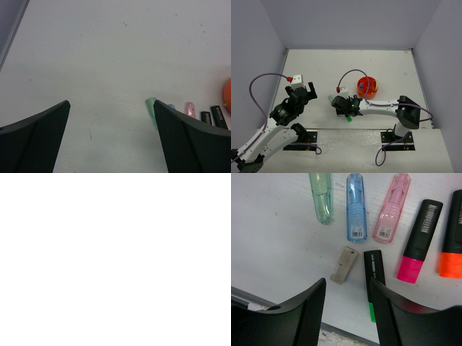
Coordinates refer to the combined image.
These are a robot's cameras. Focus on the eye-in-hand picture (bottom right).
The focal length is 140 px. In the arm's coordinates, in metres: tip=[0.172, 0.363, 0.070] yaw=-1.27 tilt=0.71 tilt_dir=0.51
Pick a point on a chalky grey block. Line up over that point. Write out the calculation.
Chalky grey block: at (344, 265)
Where the gripper would land: (355, 266)
Offset right in the image: about -0.016 m
Offset up in the image: about 0.004 m
Image right, in the arm's axes = (cos(yaw), sin(yaw)) = (cos(-1.27), sin(-1.27)) = (0.296, -0.955)
Image up, in the arm's axes = (-sin(yaw), cos(yaw)) = (0.955, 0.296)
Move = offset right * image right + offset up * image up = -0.016 * (0.296, -0.955) + 0.004 * (0.955, 0.296) = (-0.001, 0.016) m
New position = tip + move = (0.172, 0.363) + (-0.001, 0.016) = (0.171, 0.379) m
Distance to move = sqrt((-0.001)^2 + 0.016^2) = 0.016 m
Lined up already (within 0.02 m)? 0.016 < 0.02, so yes
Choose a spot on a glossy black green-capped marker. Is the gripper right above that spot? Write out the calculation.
Glossy black green-capped marker: at (374, 266)
Where the gripper would land: (355, 266)
Offset right in the image: about 0.027 m
Offset up in the image: about 0.003 m
Image right, in the arm's axes = (cos(yaw), sin(yaw)) = (cos(-1.27), sin(-1.27)) = (0.296, -0.955)
Image up, in the arm's axes = (-sin(yaw), cos(yaw)) = (0.955, 0.296)
Move = offset right * image right + offset up * image up = 0.027 * (0.296, -0.955) + 0.003 * (0.955, 0.296) = (0.011, -0.025) m
New position = tip + move = (0.172, 0.363) + (0.011, -0.025) = (0.183, 0.338) m
Distance to move = sqrt(0.011^2 + (-0.025)^2) = 0.027 m
Lined up (within 0.02 m)? 0.027 >= 0.02, so no
